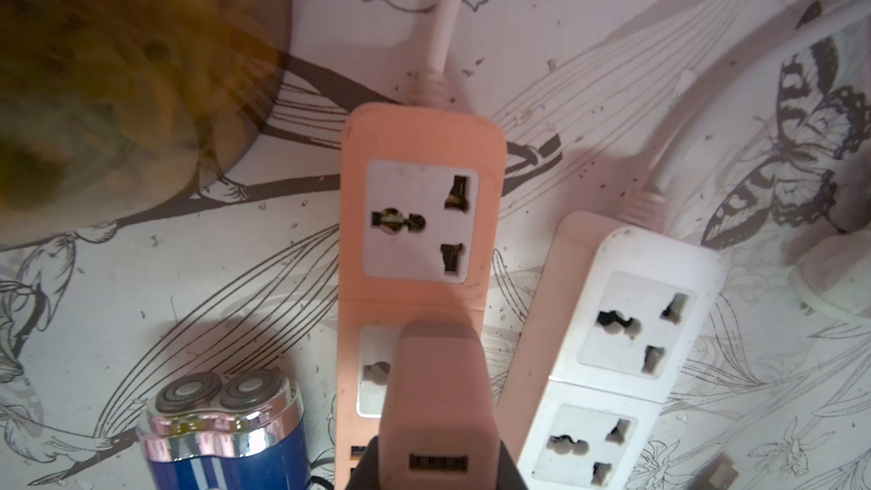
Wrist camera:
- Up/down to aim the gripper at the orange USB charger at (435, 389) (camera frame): up
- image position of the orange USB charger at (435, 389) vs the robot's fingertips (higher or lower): higher
